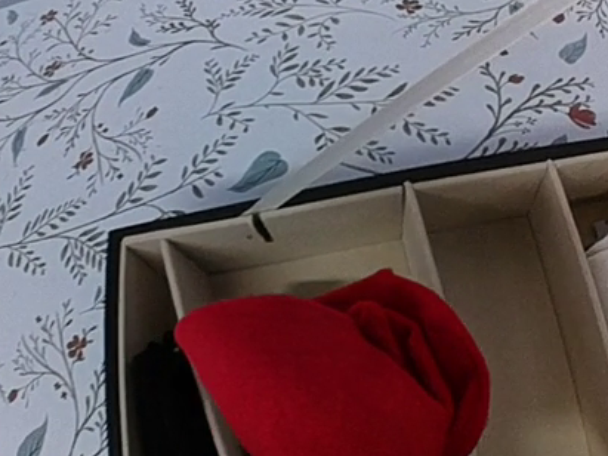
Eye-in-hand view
Q1. If you stretched a string from point [372, 22] straight to point [400, 404], how long would it be?
A1. 0.266 meters

Q2. From this vantage point, how far off is point [400, 404]?
A2. 0.077 meters

Q3. What's the z-distance of point [372, 22] from the camera?
A3. 0.292 meters

Q4. What's the depth to point [227, 156]?
A4. 0.268 meters

Q5. Need to know if point [598, 370] is further from the camera than point [172, 107]. (Y/N)
A5. N

Q6. Depth reading at point [382, 136]?
A6. 0.254 meters

